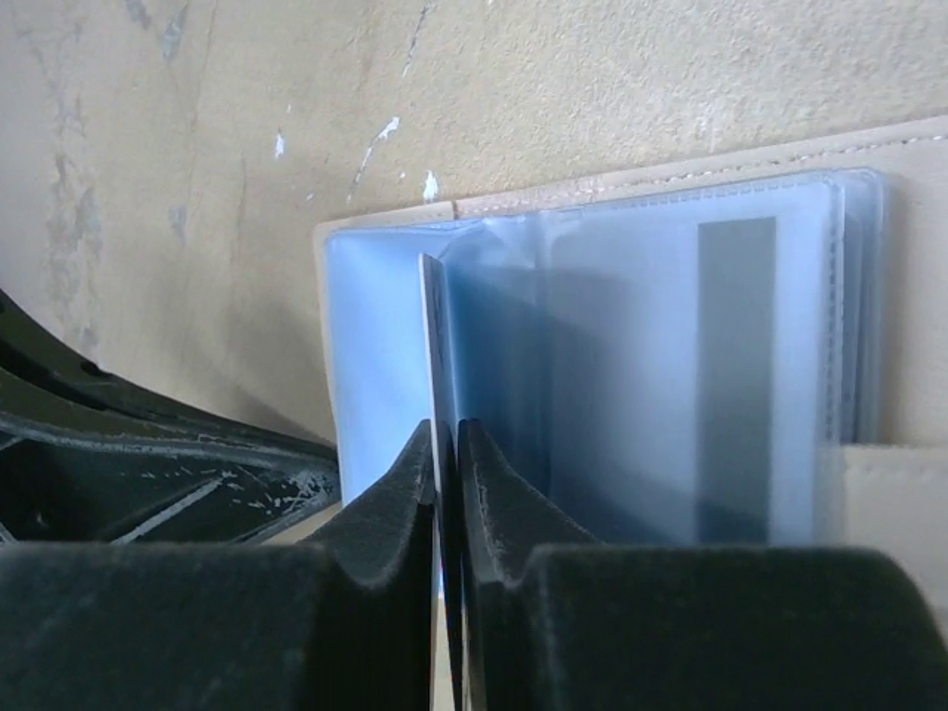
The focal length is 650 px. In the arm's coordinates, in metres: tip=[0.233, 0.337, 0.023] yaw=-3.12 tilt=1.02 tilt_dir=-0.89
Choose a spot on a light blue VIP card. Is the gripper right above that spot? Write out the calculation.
Light blue VIP card: pixel (664, 319)
Spot straight below the gripper: (487, 422)
Gap right in the picture ~ 0.048 m
Gap up in the picture ~ 0.029 m
Picture right, in the arm's axes = (cos(yaw), sin(yaw)) = (cos(-3.12), sin(-3.12)) = (-1.000, -0.022)
Picture up, in the arm's axes = (-sin(yaw), cos(yaw)) = (0.022, -1.000)
Move = gap right * picture right + gap up * picture up = 0.048 * (-1.000, -0.022) + 0.029 * (0.022, -1.000) = (-0.047, -0.030) m
New position = tip + move = (0.233, 0.337) + (-0.047, -0.030) = (0.186, 0.307) m
Distance to move = sqrt((-0.047)**2 + (-0.030)**2) = 0.056 m
Lined up (within 0.02 m)? 0.056 >= 0.02, so no
